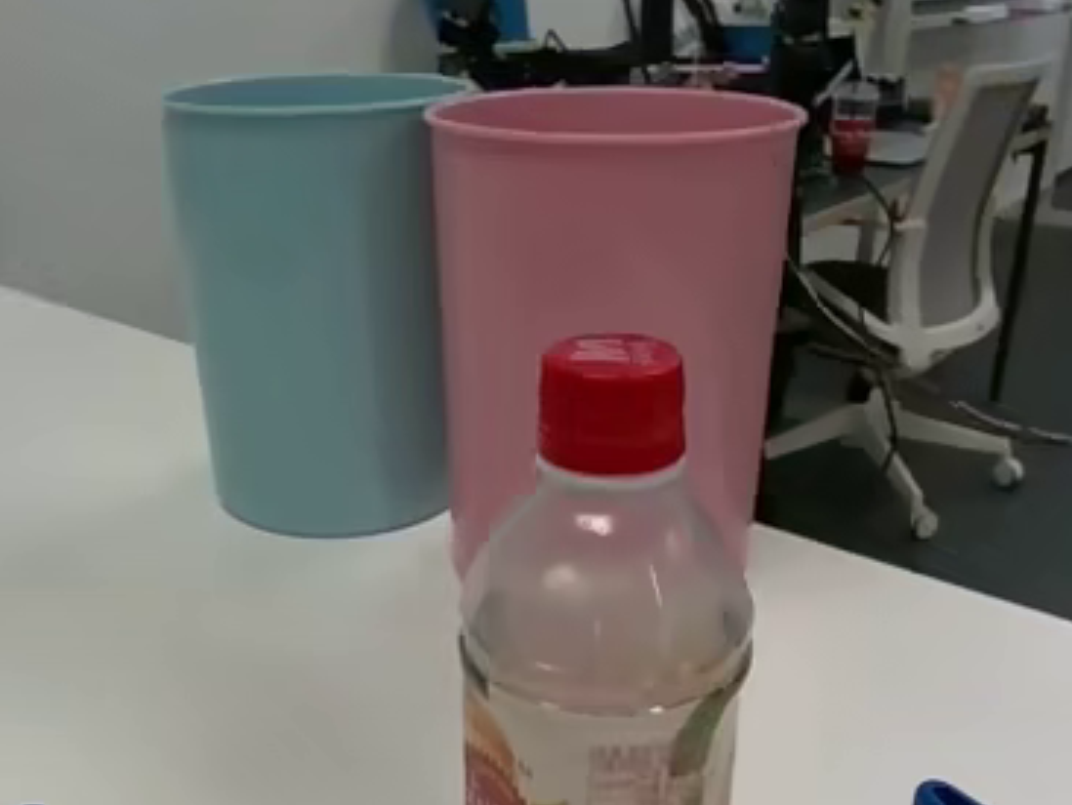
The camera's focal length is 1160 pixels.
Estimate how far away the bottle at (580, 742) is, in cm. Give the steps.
Real span ≈ 6.3 cm
Endpoints: (464, 742), (733, 742)
Span in pixels = 733 − 464 = 269 px
Depth = focal length × real span / span in pixels = 1160 × 6.3 / 269 = 27.2 cm
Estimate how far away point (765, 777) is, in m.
0.437
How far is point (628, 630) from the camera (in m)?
0.239
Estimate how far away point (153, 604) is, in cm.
55.7
